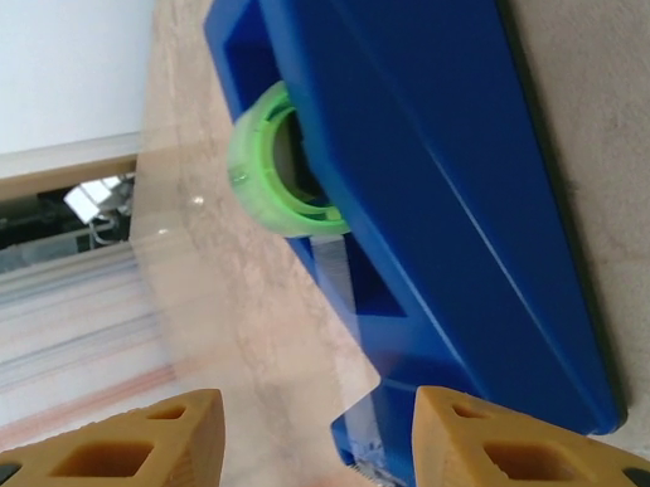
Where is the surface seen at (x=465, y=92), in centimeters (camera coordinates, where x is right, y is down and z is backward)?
(3.5, -3.7, -12.1)

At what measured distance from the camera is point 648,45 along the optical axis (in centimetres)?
11.0

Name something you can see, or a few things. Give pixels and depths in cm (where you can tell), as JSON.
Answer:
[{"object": "clear tape strip", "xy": [334, 274]}, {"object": "dispenser", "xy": [446, 146], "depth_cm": 11.8}]

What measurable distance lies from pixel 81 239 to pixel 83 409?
3043mm

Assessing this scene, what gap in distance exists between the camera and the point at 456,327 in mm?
119

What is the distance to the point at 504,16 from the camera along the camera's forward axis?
13.7 centimetres

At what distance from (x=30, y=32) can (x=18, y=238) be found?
3527 mm

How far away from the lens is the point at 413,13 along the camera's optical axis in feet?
0.384

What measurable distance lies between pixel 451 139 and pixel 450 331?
0.046 meters

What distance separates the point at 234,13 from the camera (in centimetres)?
12.8

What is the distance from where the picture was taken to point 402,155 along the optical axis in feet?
0.374

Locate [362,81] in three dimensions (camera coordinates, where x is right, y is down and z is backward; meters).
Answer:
(0.008, -0.037, -0.111)

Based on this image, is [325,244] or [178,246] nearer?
[325,244]

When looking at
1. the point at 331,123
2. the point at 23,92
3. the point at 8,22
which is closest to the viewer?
the point at 331,123

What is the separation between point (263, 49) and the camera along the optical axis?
143 millimetres

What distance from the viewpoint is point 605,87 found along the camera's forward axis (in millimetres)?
120

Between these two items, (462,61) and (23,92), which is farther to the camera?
(23,92)

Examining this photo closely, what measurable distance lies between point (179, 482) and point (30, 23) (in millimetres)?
506
